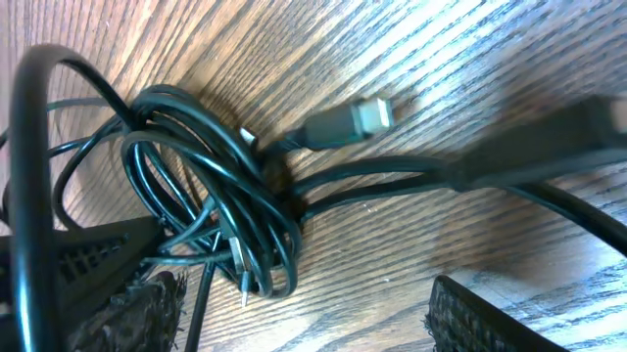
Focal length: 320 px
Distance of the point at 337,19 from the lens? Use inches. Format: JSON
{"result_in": 3.9}

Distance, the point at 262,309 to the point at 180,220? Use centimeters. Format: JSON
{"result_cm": 6.2}

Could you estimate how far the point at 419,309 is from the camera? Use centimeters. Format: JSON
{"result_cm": 11.6}

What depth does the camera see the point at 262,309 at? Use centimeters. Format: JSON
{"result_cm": 16.5}

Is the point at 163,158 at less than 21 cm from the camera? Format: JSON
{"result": true}

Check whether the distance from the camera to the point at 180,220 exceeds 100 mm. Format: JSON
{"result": true}

